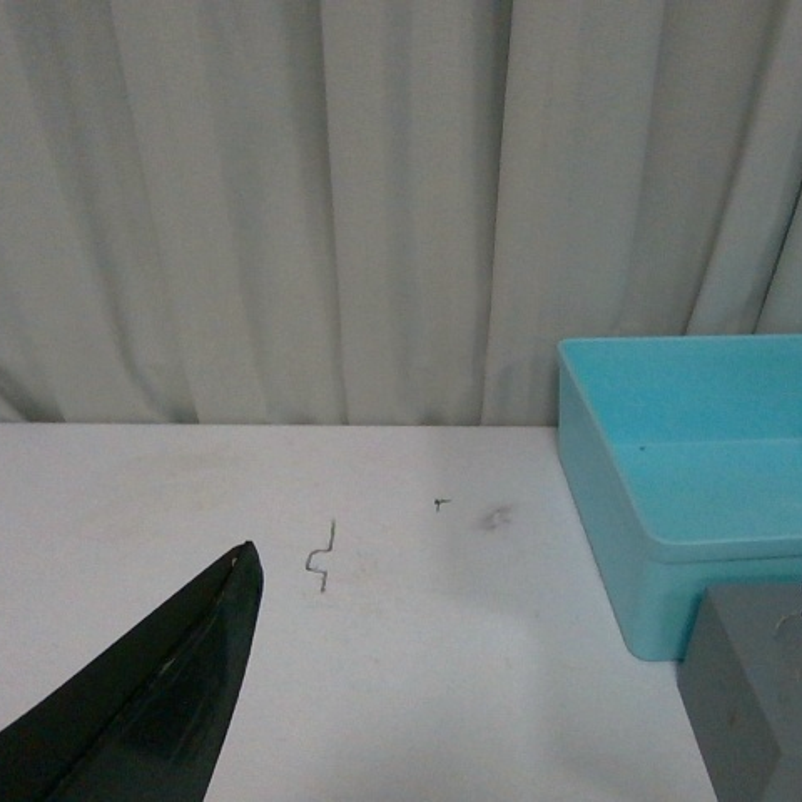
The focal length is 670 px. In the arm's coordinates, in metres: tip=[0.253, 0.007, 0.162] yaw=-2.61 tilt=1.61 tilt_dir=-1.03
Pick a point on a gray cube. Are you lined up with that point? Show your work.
Gray cube: pixel (752, 710)
Spot straight below the gripper: below the image
Error right in the image ≈ 0.125 m
Error up in the image ≈ 0.114 m
Image right, in the arm's axes = (cos(yaw), sin(yaw)) = (cos(-2.61), sin(-2.61)) = (-0.862, -0.507)
Image up, in the arm's axes = (-sin(yaw), cos(yaw)) = (0.507, -0.862)
Move = error right * image right + error up * image up = 0.125 * (-0.862, -0.507) + 0.114 * (0.507, -0.862) = (-0.050, -0.162) m
New position = tip + move = (0.253, 0.007) + (-0.050, -0.162) = (0.203, -0.155) m
Distance to move = sqrt((-0.050)^2 + (-0.162)^2) = 0.170 m
Lined up (within 0.02 m)? 0.170 >= 0.02, so no
